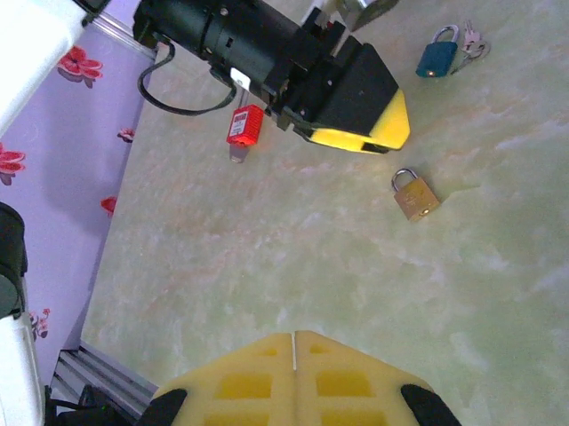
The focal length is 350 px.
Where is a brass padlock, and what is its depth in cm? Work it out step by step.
Position in the image: (415, 199)
Edge pixels: (397, 203), (426, 183)
Span in pixels = √((426 - 397)² + (203 - 183)²) = 35 px
Real span ≈ 2.4 cm
Distance = focal length · real span / span in pixels = 350 · 2.4 / 35 = 24.0 cm
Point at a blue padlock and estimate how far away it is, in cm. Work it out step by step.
Position in the image: (439, 53)
Edge pixels: (426, 46), (454, 57)
Span in pixels = √((454 - 426)² + (57 - 46)²) = 30 px
Real span ≈ 2.4 cm
Distance = focal length · real span / span in pixels = 350 · 2.4 / 30 = 28.0 cm
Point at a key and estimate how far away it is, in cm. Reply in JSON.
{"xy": [473, 35], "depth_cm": 26.3}
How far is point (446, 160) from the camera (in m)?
0.251
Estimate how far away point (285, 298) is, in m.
0.323
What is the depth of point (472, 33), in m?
0.264
